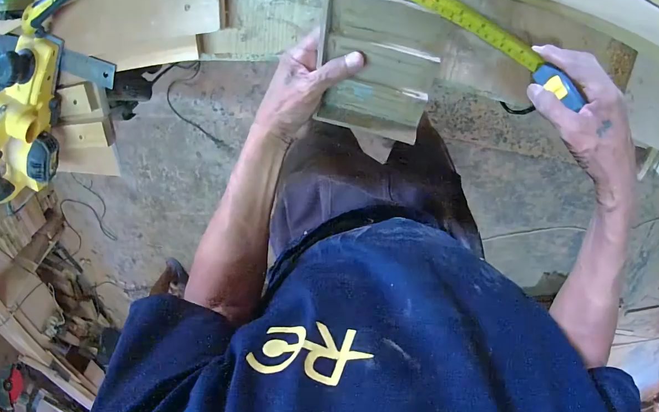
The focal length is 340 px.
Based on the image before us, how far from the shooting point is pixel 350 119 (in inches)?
15.75

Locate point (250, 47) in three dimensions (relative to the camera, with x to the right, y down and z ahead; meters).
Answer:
(-0.095, -0.195, 0.383)

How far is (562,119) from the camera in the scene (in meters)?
0.24

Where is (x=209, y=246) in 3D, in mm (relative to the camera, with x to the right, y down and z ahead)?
(-128, 43, 351)

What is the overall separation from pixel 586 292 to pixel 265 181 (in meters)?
0.36

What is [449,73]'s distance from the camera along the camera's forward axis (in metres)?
0.37

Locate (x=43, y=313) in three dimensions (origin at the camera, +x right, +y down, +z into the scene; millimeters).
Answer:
(-1752, 635, 1472)

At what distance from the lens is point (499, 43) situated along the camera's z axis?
0.902ft

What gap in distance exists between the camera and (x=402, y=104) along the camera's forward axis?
14.02 inches

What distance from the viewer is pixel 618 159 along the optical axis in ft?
0.70

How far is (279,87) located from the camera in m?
0.34

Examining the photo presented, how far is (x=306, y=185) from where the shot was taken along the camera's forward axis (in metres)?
0.55

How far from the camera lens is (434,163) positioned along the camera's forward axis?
2.239ft

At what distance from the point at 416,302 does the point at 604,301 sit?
0.692ft
